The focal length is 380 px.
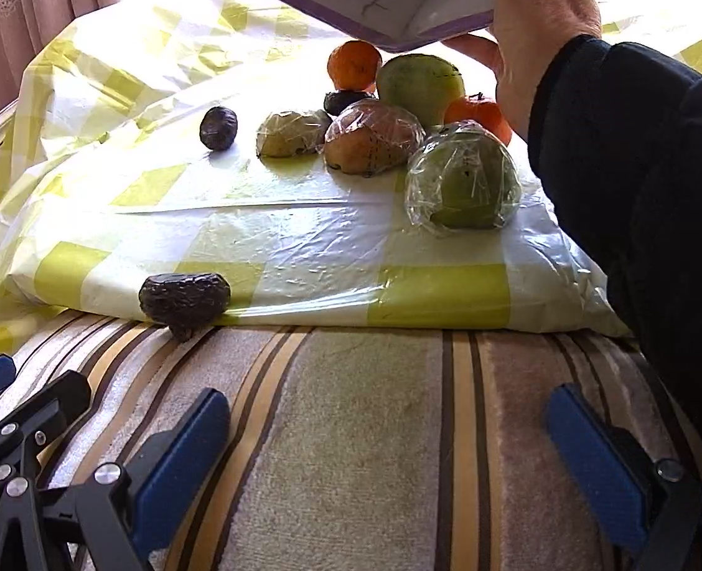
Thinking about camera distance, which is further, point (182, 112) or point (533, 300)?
point (182, 112)

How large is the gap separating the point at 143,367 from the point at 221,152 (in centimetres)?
20.6

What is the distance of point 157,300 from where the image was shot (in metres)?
0.16

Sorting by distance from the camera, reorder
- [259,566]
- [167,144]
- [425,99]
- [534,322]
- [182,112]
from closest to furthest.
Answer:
[259,566]
[534,322]
[425,99]
[167,144]
[182,112]

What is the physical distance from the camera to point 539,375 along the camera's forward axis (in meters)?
0.12

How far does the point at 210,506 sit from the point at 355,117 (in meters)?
0.22

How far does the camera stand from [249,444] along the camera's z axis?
0.11 metres

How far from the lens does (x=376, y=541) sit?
3.32 inches

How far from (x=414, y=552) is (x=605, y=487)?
51mm

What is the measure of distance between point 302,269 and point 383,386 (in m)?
0.08

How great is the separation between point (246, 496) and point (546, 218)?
0.609 feet

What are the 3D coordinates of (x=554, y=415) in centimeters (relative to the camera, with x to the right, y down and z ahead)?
(6.2, 4.0, 10.2)

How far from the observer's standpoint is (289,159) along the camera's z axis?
263 mm

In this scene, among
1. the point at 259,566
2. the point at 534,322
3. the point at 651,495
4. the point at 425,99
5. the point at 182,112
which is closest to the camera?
the point at 651,495

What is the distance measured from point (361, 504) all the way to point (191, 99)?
0.47 meters

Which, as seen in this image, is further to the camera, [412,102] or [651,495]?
[412,102]

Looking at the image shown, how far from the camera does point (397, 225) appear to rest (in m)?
0.20

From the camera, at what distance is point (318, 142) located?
25.8 centimetres

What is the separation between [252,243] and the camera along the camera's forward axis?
0.671ft

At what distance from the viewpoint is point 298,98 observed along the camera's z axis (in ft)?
1.14

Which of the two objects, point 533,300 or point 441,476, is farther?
point 533,300

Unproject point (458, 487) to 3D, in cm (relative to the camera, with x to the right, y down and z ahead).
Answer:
(2.9, 5.7, 9.4)

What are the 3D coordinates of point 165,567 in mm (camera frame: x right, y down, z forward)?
(-55, 78, 77)
